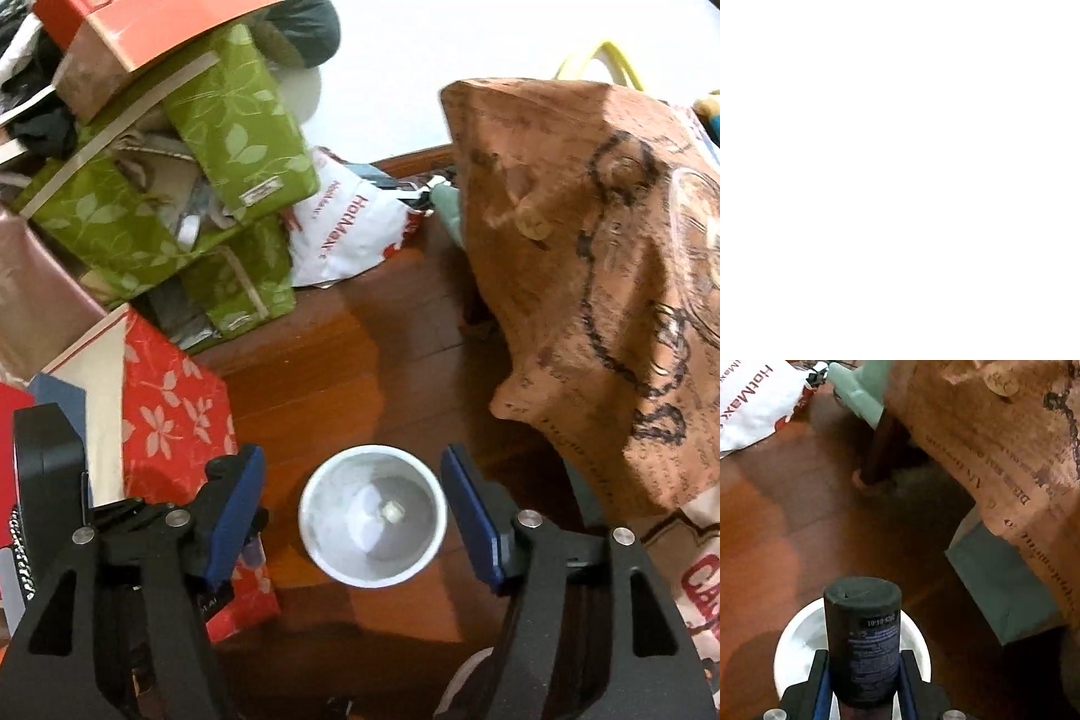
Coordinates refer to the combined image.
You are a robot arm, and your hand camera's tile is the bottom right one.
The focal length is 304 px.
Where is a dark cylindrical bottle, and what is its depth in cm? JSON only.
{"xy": [863, 641], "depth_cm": 9.5}
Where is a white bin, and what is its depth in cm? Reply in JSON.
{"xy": [791, 656], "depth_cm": 35.0}
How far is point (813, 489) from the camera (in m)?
0.621
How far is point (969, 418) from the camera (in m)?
0.312
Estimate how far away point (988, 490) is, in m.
0.304
